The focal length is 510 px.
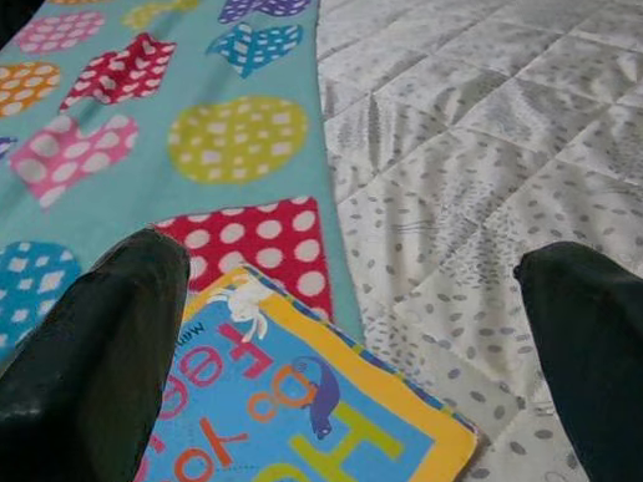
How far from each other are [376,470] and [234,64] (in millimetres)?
488

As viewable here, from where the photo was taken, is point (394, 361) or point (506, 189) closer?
point (394, 361)

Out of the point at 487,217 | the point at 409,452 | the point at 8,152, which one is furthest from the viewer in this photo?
the point at 8,152

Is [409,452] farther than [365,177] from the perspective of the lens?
No

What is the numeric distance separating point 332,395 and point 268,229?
152mm

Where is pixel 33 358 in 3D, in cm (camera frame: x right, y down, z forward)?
(-3.4, 1.4, 6.0)

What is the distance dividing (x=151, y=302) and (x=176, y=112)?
1.621ft

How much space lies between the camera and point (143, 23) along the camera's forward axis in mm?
726

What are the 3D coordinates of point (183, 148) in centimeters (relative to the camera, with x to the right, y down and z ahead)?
(-13.2, -8.8, 48.3)

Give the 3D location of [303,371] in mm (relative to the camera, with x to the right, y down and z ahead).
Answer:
(-11, 75, 293)

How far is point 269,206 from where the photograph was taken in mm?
411

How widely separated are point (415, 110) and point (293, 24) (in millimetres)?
258

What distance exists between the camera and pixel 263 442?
0.264m

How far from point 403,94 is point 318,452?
36.7cm

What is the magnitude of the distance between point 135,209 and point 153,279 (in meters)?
0.372

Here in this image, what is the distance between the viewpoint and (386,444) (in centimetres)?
25.8

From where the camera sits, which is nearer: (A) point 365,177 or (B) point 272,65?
(A) point 365,177

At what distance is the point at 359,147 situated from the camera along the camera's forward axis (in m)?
0.457

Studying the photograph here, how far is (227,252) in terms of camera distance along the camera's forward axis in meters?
0.380

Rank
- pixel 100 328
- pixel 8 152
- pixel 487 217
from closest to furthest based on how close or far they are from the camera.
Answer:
pixel 100 328 → pixel 487 217 → pixel 8 152

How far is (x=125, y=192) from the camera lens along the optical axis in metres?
0.447

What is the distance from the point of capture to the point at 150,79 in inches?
23.55

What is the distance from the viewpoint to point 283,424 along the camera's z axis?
27.0 cm
